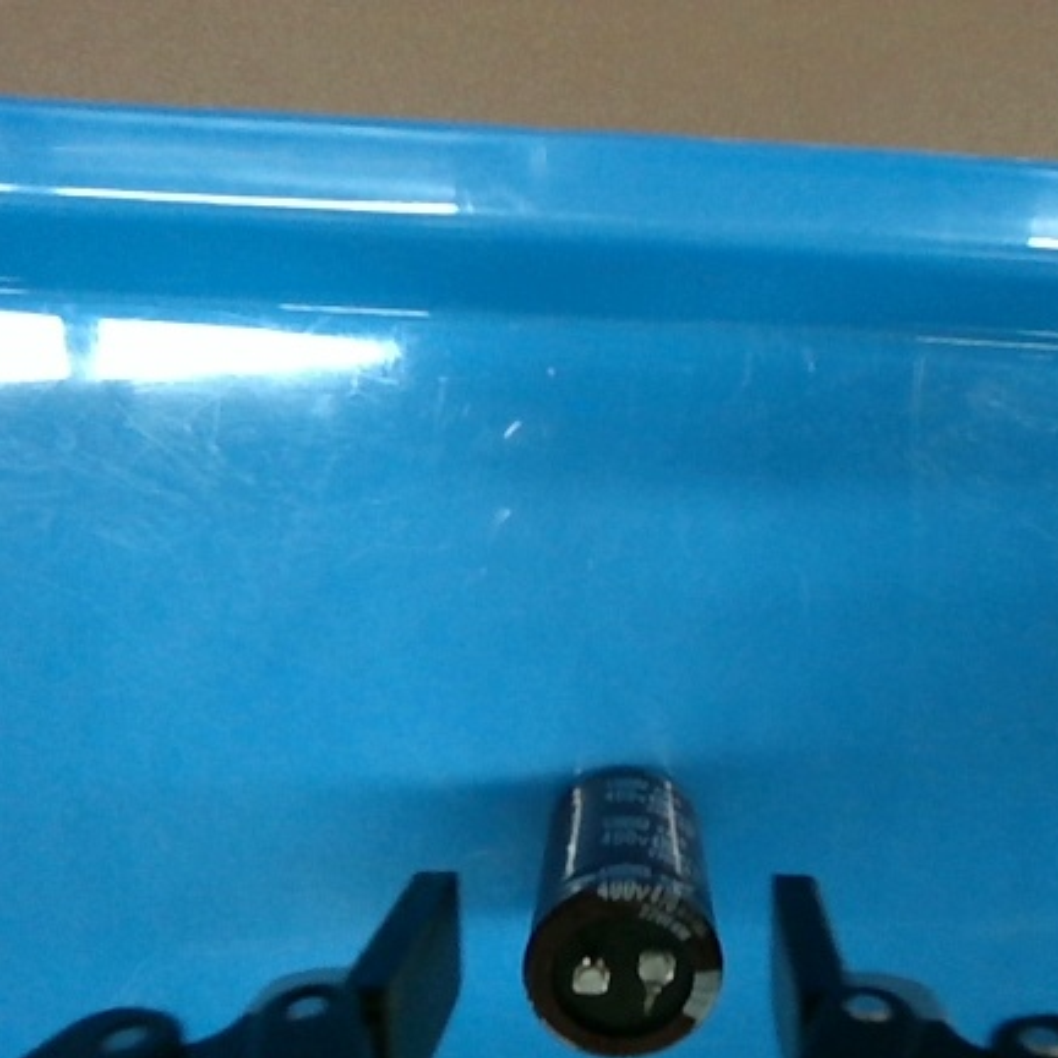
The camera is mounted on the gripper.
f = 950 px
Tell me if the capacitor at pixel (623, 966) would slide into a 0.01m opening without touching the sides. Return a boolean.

false

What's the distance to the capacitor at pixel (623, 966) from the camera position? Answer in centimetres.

14.2cm

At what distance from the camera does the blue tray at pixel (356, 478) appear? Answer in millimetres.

168mm

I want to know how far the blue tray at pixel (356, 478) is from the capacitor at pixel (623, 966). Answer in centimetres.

9.4cm

